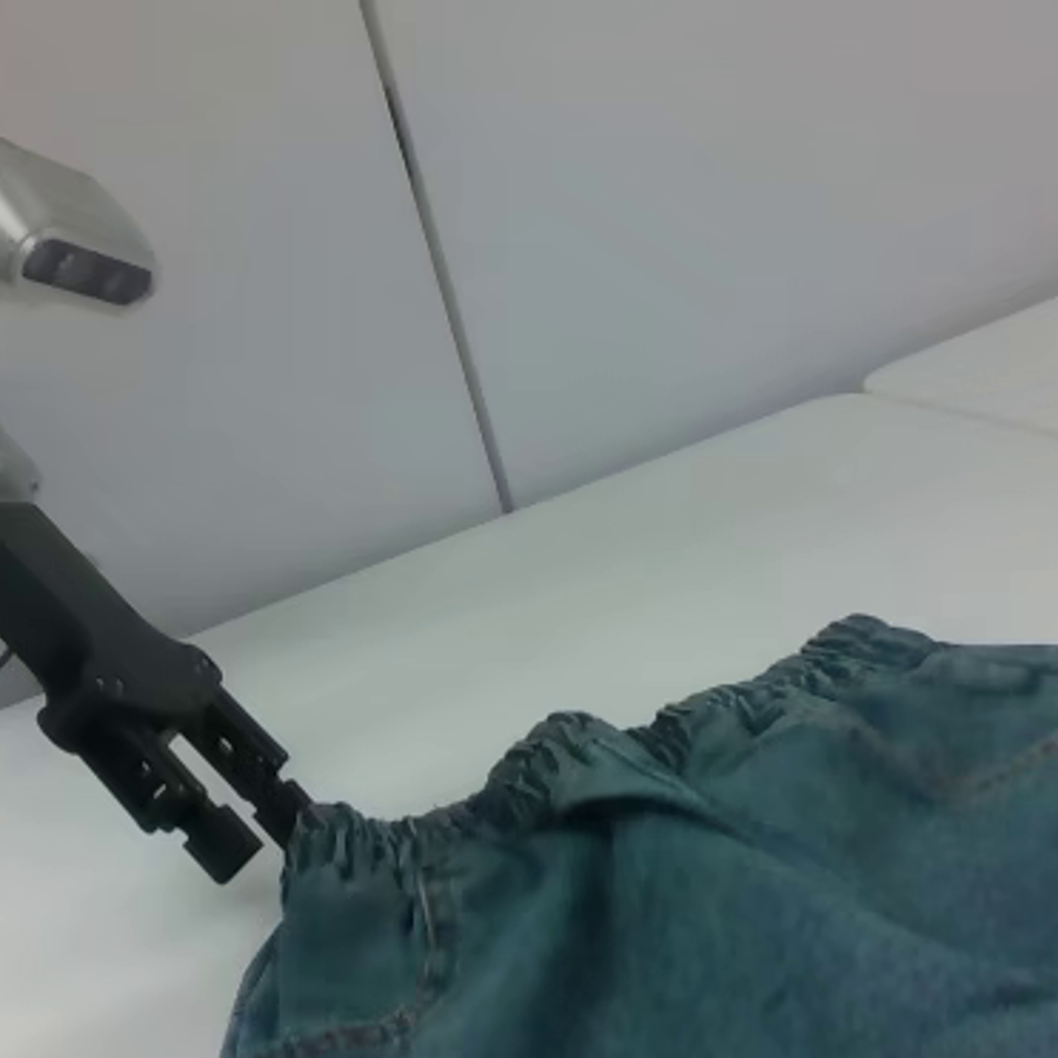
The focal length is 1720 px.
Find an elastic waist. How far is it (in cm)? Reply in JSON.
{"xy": [537, 782], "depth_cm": 58.0}
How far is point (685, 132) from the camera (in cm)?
85.7
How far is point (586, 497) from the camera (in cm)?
91.1
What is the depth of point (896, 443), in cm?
83.5
